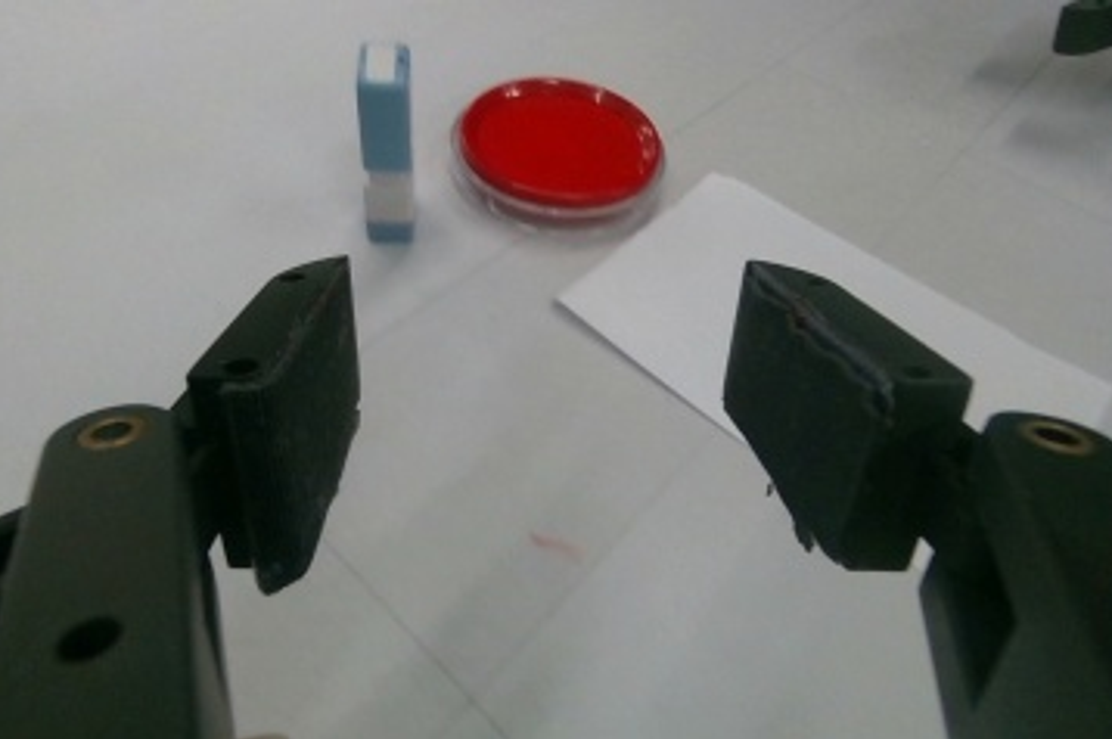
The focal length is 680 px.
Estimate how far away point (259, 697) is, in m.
0.14
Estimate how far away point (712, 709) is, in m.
0.15
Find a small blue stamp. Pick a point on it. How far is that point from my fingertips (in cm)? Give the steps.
Where the fingertips would meet: at (530, 343), depth ≈ 10.8 cm
Small blue stamp: at (383, 141), depth ≈ 19.6 cm
Forward = object depth - fingertip depth = 19.6 - 10.8 = 8.8 cm
Right of the fingertips ≈ -3.9 cm
Down from the fingertips ≈ -6.3 cm
Distance = sqrt(forward^2 + right^2 + down^2) = sqrt(8.8^2 + (-3.9)^2 + (-6.3)^2) = 11.5 cm
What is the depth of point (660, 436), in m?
0.19
